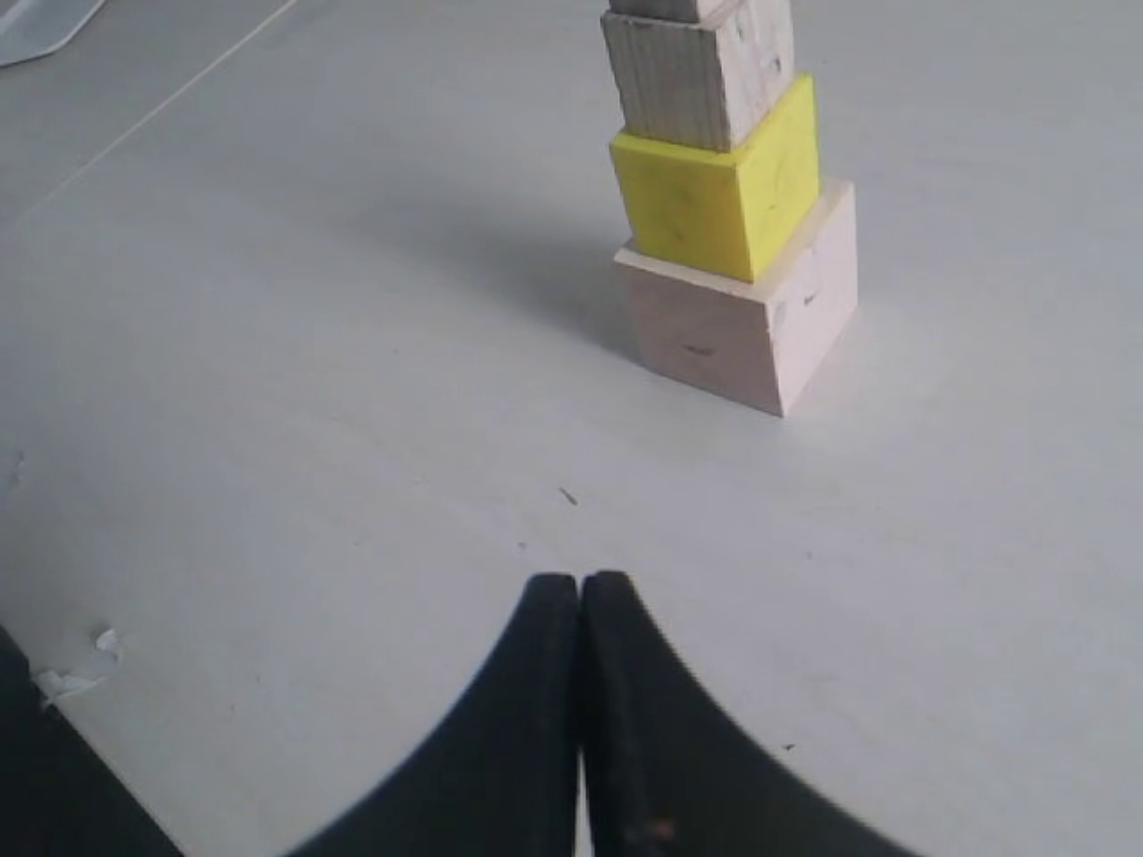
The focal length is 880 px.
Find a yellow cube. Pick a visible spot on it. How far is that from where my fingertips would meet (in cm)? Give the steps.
Where the fingertips would meet: at (579, 639), depth ≈ 12.0 cm
Yellow cube: at (720, 213), depth ≈ 34.4 cm
Ahead = object depth - fingertip depth = 34.4 - 12.0 = 22.4 cm
Right of the fingertips ≈ 5.8 cm
Down from the fingertips ≈ -10.4 cm
Straight-line distance = √(ahead² + right² + down²) = √(22.4² + 5.8² + (-10.4)²) = 25.4 cm
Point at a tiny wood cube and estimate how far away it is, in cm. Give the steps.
Position in the image: (727, 338)
Edges: (642, 352), (855, 282)
Apparent size = √((855 - 642)² + (352 - 282)²) = 224 px
Real size ≈ 10.8 cm
Distance from the camera = focal length · real size / apparent size = 880 · 10.8 / 224 = 42.4 cm
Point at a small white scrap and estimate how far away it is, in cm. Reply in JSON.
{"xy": [58, 686], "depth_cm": 43.9}
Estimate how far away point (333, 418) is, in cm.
50.5
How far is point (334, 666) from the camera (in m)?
0.40
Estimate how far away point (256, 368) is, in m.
0.55
